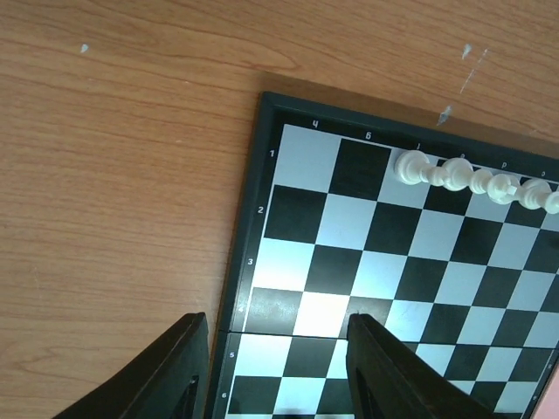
Operator: Figure out the distance from the fingertips to the board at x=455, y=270. Tell me briefly.
Robot: 7.0 inches.
